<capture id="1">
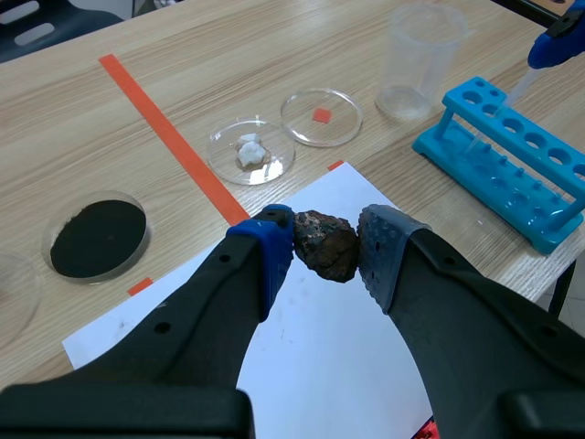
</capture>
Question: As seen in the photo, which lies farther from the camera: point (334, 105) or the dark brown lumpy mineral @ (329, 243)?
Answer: point (334, 105)

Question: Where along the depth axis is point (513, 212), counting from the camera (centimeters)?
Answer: 32.6

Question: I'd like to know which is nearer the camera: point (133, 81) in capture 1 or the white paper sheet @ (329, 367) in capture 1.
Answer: white paper sheet @ (329, 367) in capture 1

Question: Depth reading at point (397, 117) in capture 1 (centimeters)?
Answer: 41.1

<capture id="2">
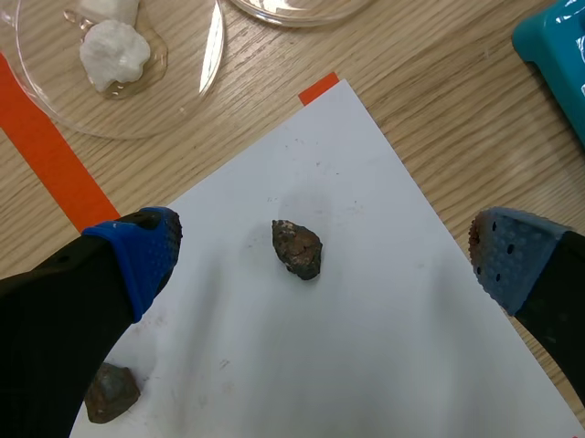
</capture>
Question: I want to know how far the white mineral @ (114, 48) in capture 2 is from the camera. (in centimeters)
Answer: 14.2

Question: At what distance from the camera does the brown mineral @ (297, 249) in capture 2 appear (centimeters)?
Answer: 14.4

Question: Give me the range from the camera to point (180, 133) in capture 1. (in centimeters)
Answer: 39.1

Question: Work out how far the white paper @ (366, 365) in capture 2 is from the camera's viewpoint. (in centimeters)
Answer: 16.5

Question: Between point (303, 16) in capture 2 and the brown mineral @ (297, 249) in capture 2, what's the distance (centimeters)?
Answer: 10.2

